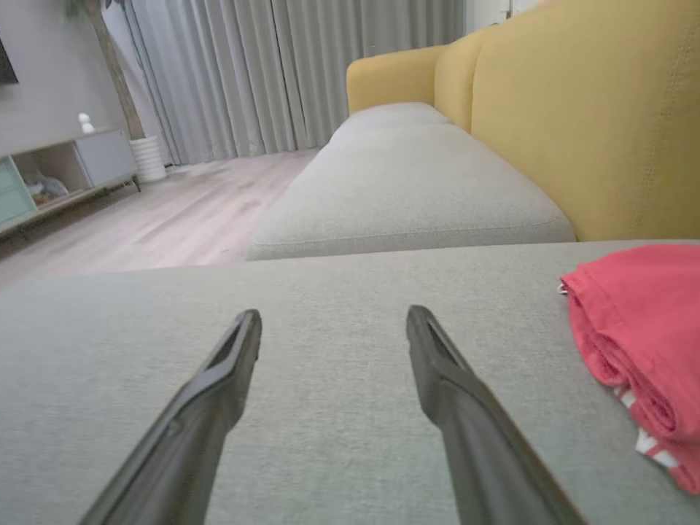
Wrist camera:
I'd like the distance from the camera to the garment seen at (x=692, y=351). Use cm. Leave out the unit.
18.0
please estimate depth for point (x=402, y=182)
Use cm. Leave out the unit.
70.6
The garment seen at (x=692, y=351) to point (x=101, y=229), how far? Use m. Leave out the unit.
2.483
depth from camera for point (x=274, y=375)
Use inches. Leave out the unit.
9.4
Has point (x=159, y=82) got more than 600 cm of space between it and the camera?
No
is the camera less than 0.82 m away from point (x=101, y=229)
No
